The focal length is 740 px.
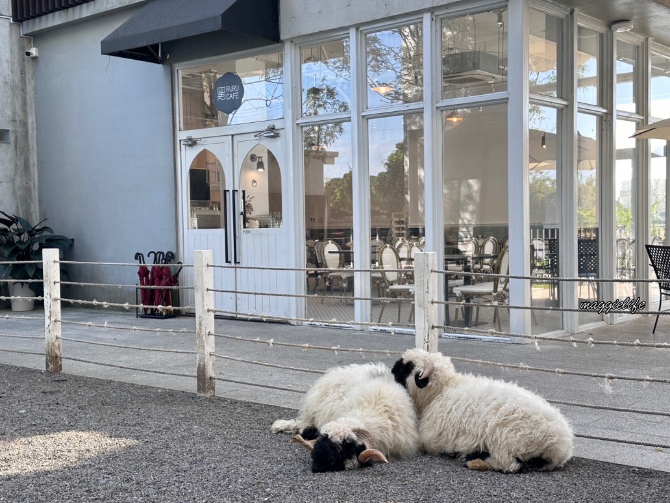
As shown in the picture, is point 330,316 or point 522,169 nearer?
point 522,169

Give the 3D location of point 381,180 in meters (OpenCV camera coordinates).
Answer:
(0.53, -0.81, 8.43)

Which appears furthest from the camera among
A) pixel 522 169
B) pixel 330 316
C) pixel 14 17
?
pixel 14 17

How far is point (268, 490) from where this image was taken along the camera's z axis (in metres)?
3.42

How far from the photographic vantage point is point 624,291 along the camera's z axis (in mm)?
8933

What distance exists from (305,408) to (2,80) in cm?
957

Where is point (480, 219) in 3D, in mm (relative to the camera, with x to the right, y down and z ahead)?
(1584, -351, 8040)

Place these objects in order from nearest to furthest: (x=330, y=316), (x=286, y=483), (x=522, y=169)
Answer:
(x=286, y=483)
(x=522, y=169)
(x=330, y=316)

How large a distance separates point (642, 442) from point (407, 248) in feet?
15.5

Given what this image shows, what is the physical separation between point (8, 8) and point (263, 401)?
30.7ft

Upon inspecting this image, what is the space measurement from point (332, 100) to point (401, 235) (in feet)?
6.03

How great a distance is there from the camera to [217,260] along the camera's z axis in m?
9.73

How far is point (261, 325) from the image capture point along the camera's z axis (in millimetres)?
9148

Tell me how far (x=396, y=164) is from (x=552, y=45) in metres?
2.06

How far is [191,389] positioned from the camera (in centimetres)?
567

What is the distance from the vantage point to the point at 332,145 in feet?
28.8

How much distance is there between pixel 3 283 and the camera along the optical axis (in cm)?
1151

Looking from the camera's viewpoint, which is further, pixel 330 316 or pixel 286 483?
pixel 330 316

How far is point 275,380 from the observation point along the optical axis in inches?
233

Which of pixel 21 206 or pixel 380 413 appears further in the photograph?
pixel 21 206

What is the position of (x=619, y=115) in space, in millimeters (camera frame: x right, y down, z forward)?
(3390, -1620, 8768)

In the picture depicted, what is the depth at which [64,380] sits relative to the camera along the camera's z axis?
6.13 meters

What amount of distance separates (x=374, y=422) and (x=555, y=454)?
900 mm
